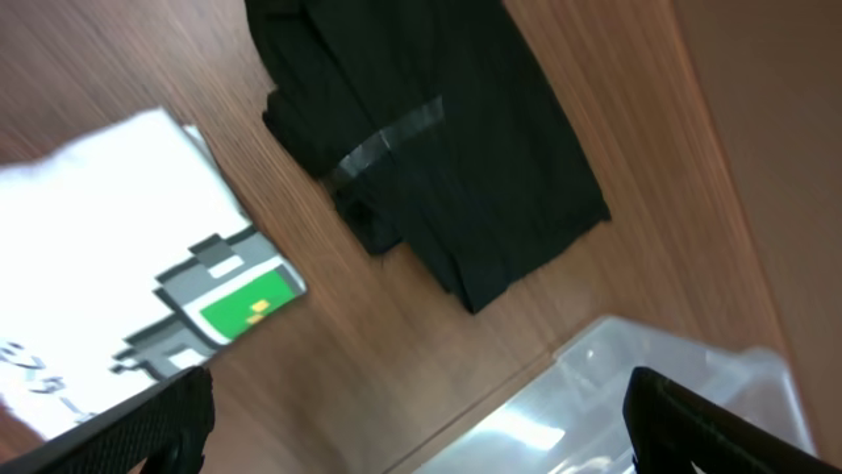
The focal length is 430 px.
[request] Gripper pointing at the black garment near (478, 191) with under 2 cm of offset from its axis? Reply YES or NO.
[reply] NO
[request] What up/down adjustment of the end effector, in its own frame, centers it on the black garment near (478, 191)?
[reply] 2.6 cm down
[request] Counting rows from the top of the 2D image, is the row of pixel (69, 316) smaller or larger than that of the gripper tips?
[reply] smaller
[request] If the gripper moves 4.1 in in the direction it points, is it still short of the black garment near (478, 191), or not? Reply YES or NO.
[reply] YES
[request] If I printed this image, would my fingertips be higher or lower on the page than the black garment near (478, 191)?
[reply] lower
